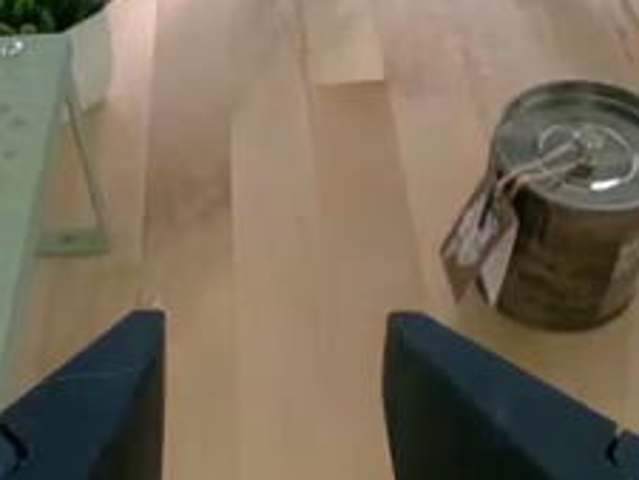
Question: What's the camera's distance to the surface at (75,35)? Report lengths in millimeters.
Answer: approx. 490 mm

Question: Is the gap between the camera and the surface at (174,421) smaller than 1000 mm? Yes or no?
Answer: yes

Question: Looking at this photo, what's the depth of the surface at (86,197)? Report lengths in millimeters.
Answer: approx. 501 mm

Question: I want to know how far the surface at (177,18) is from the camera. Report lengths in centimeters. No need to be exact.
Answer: approx. 60 cm

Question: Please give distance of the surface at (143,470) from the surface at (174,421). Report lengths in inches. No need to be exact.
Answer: approx. 13 in

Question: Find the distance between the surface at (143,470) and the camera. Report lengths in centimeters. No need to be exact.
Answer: approx. 9 cm

